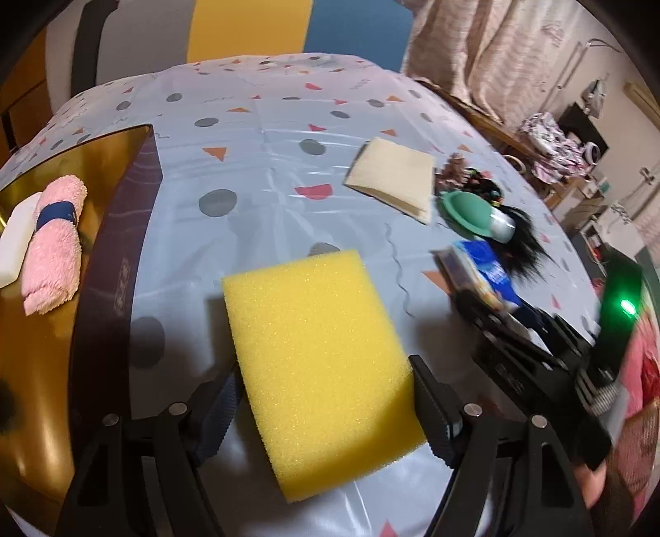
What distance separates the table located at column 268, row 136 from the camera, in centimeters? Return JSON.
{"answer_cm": 24.1}
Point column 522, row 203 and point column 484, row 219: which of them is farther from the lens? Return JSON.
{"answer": "point column 522, row 203"}
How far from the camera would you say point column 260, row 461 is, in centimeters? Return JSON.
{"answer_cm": 10.1}
